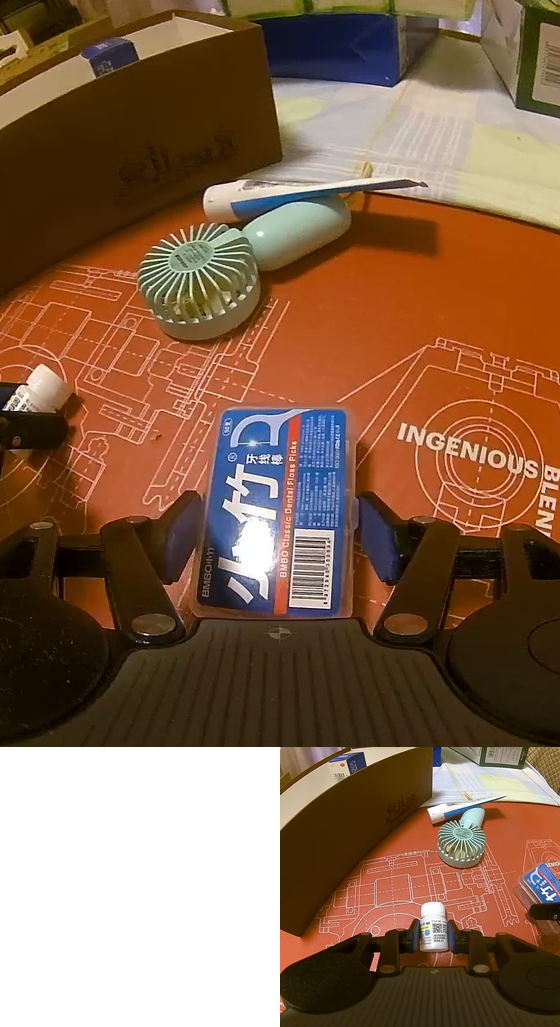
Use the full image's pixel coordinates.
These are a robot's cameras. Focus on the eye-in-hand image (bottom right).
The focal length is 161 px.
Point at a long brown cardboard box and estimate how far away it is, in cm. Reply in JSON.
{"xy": [337, 832], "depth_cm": 15.2}
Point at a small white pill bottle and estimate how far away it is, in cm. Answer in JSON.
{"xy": [433, 930], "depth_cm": 13.8}
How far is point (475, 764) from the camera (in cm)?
40.3
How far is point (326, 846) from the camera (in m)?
0.147
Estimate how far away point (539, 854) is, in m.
0.226
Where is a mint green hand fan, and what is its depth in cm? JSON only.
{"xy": [461, 842], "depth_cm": 18.9}
